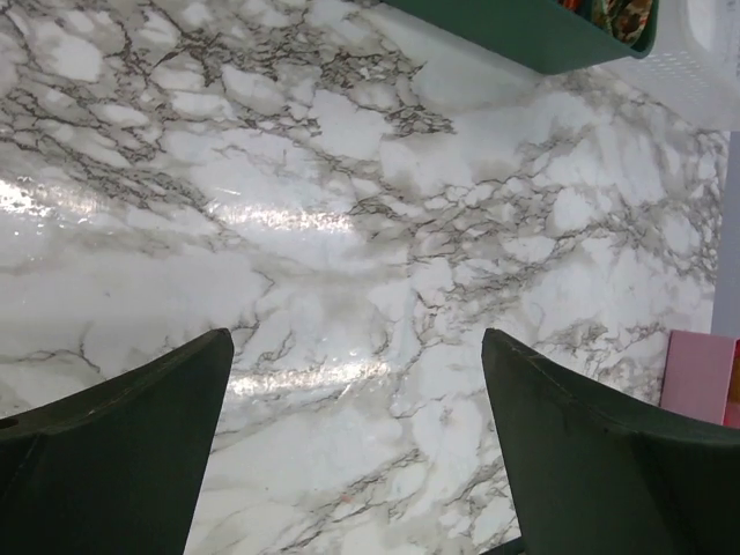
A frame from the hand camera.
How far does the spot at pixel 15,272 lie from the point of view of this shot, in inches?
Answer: It's 8 in away.
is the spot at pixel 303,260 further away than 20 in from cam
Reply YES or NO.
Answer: NO
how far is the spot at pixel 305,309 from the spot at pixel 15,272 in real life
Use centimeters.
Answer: About 16 cm, straight-line.
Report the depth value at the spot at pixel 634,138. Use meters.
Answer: Close to 0.52 m.
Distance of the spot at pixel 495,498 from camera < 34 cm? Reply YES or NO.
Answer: NO
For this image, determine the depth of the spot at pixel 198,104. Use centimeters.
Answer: Around 26 cm.
